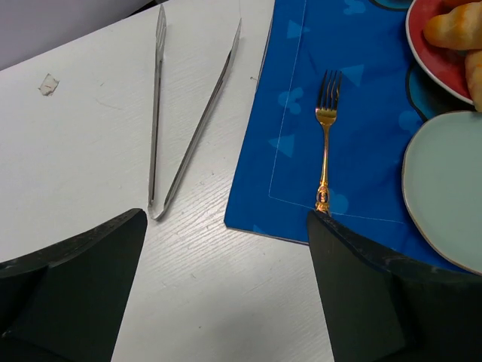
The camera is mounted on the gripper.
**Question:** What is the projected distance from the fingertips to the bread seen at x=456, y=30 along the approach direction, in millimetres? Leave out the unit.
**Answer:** 290

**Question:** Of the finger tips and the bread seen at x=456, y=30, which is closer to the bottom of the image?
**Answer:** the finger tips

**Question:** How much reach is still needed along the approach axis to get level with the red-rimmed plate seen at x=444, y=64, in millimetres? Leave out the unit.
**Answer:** 285

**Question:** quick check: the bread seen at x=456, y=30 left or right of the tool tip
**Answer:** right

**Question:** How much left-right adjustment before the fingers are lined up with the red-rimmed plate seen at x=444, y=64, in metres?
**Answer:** right by 0.278

